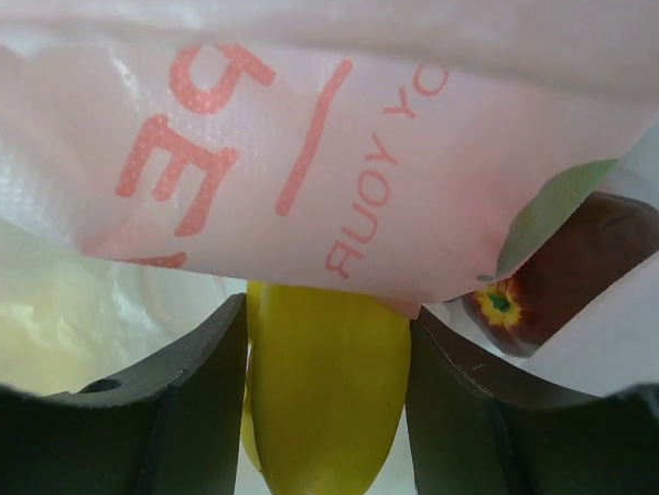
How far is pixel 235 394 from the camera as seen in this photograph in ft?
0.39

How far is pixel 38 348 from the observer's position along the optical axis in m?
0.23

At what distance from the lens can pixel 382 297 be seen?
0.12m

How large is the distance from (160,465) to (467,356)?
0.06 m

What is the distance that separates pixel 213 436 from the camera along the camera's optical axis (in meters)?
0.10

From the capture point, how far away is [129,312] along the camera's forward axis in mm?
248

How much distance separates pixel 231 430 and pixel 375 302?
0.05 meters

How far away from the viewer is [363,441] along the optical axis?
0.12 metres

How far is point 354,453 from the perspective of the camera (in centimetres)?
12.3

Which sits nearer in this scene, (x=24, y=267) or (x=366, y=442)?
(x=366, y=442)

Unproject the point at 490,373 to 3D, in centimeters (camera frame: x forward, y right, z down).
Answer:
(8.1, 3.1, 2.4)

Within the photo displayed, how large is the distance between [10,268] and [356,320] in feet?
0.71

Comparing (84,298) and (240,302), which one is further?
(84,298)

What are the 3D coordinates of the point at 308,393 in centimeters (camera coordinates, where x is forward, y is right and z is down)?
(11.9, -0.6, 4.0)

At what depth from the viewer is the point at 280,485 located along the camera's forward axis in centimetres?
12.0

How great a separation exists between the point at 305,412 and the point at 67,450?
7.7 cm

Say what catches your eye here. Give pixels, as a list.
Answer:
- dark red apple (561, 276)
- bag (303, 174)

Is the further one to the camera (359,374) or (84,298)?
(84,298)
